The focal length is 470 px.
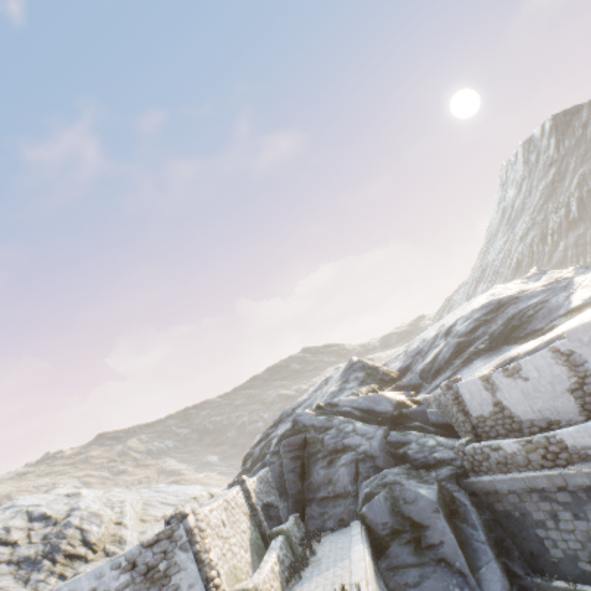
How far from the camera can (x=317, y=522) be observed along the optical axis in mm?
19349

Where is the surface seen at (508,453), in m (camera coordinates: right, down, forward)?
(6.53, 4.97, 15.21)

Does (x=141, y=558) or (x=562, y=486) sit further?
(x=562, y=486)

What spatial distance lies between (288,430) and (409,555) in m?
8.14

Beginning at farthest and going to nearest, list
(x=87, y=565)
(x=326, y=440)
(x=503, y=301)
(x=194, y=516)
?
(x=503, y=301) > (x=326, y=440) > (x=87, y=565) > (x=194, y=516)

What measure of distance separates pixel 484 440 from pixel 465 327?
12.3m

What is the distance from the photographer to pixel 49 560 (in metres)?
15.2

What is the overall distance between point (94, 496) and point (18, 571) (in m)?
6.34

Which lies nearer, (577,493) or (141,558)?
(141,558)

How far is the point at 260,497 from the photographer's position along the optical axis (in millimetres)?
18830

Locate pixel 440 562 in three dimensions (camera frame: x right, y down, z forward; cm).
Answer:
(458, 863, 1554)

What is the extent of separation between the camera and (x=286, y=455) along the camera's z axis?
20949mm

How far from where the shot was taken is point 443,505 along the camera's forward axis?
646 inches

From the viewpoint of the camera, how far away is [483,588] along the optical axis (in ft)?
48.0

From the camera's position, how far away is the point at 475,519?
51.6ft

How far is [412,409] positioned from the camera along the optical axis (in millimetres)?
20217

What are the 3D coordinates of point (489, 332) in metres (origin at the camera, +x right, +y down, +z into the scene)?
(10.83, 2.16, 27.61)

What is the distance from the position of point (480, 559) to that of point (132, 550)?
1078 centimetres

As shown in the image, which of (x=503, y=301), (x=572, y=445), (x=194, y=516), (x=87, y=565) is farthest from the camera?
(x=503, y=301)

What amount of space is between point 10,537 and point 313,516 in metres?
11.8

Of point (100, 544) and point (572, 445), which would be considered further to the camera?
point (100, 544)

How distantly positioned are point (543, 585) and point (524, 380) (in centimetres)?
594

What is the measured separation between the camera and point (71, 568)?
15.1 m
